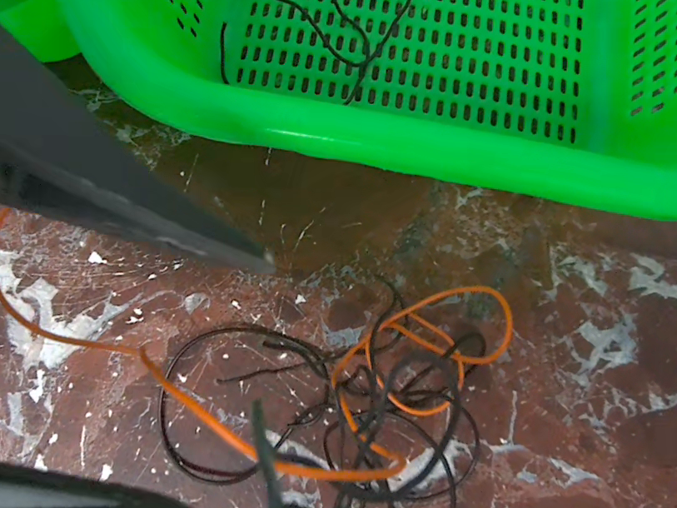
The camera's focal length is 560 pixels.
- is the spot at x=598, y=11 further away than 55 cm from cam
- no
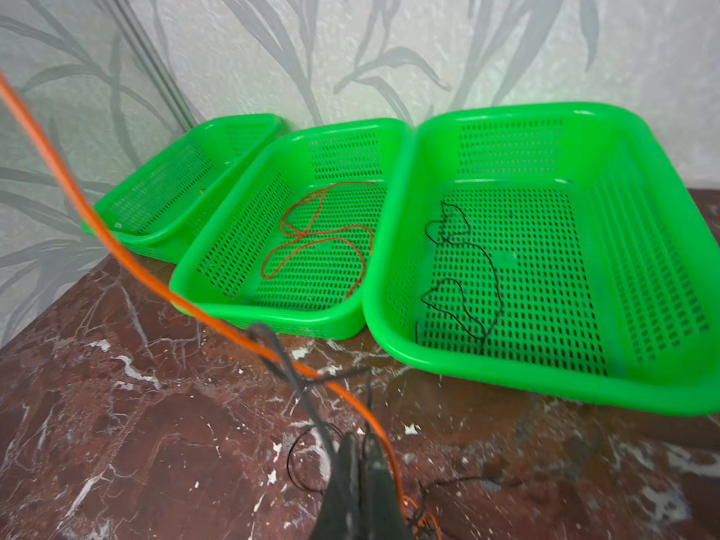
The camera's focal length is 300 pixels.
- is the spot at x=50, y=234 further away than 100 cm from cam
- no
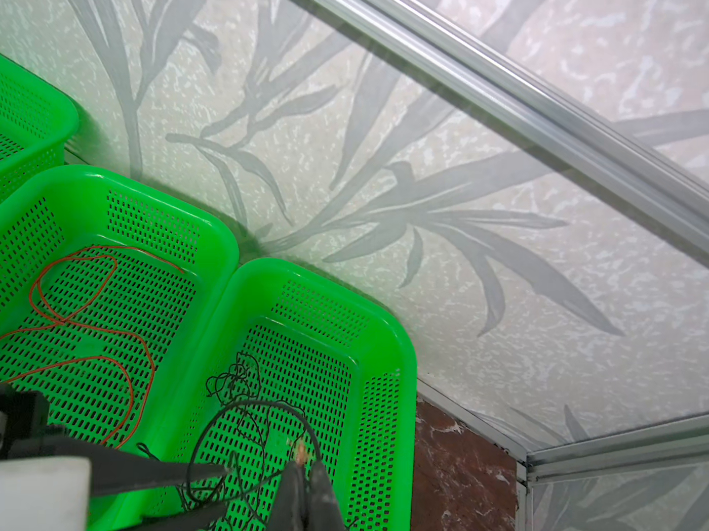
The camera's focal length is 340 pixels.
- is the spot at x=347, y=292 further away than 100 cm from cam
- no
